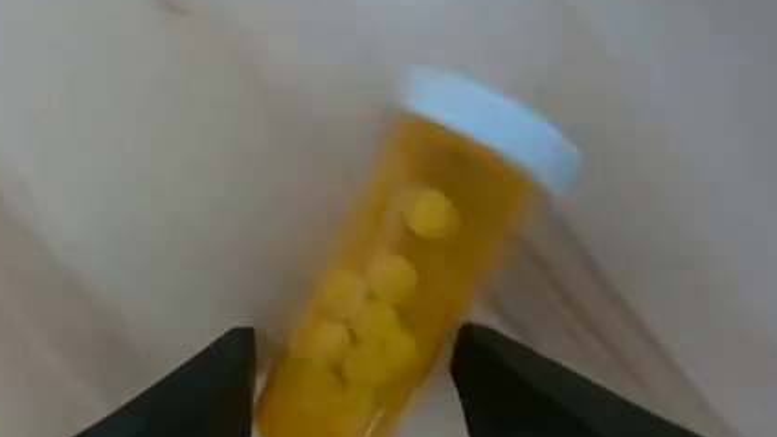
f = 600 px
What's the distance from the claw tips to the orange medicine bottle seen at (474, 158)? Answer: About 42 mm straight-line.
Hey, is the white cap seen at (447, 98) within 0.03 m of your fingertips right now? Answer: nope
